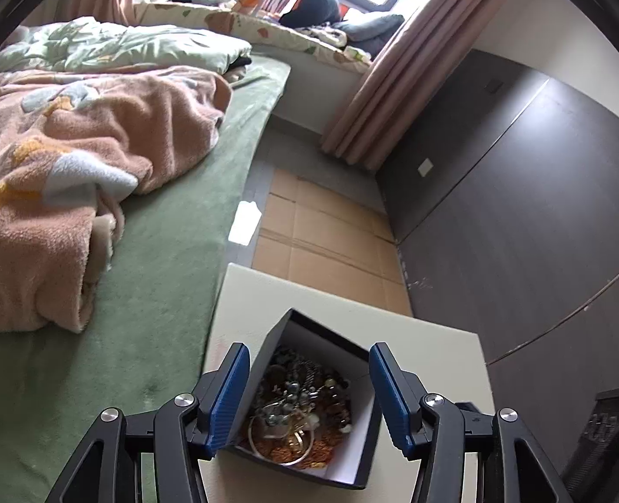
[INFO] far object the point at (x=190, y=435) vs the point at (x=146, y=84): point at (x=146, y=84)
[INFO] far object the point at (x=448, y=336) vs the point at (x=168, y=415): point at (x=448, y=336)
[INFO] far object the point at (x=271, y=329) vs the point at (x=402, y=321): point at (x=402, y=321)
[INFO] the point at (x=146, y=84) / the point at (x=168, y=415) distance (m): 0.408
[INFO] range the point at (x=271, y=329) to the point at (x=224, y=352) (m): 0.046
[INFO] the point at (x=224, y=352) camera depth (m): 0.207
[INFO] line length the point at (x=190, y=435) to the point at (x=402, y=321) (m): 0.320
